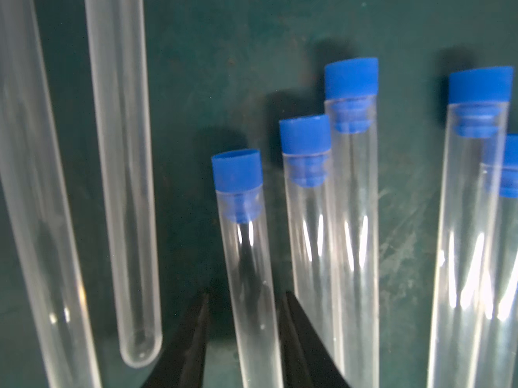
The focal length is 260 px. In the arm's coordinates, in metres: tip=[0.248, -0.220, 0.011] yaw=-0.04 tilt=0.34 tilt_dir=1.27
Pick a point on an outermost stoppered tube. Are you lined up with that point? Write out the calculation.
Outermost stoppered tube: pixel (244, 245)
Going straight down, the gripper lands at: (244, 313)
Error right in the picture ≈ -0.001 m
Error up in the picture ≈ 0.027 m
Picture right, in the arm's axes = (cos(yaw), sin(yaw)) = (cos(-0.04), sin(-0.04)) = (0.999, -0.040)
Picture up, in the arm's axes = (-sin(yaw), cos(yaw)) = (0.040, 0.999)
Move = error right · picture right + error up · picture up = -0.001 · (0.999, -0.040) + 0.027 · (0.040, 0.999) = (0.000, 0.027) m
Goal = tip + move = (0.248, -0.220) + (0.000, 0.027) = (0.248, -0.193) m
Length of the move = √(0.000² + 0.027²) = 0.027 m
Lined up (within 0.02 m)? 0.027 ≥ 0.02, so no
